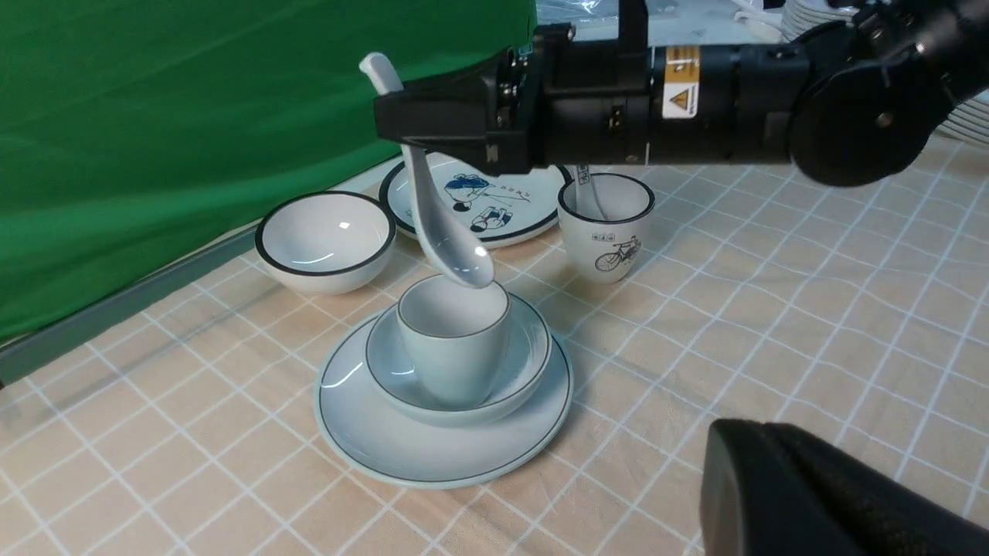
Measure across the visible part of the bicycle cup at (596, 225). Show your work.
Real span ≈ 7.2 cm
Opposite edges: (558, 217), (647, 237)
Apparent span = √((647 − 558)² + (237 − 217)²) = 91 px
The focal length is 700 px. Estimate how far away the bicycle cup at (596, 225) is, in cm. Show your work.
Depth = focal length × real span / apparent span = 700 × 7.2 / 91 = 55.4 cm
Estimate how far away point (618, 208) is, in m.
0.593
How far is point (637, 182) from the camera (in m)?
0.579
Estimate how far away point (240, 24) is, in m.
0.613
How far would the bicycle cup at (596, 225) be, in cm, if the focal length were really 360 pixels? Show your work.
Depth = focal length × real span / apparent span = 360 × 7.2 / 91 = 28.5 cm
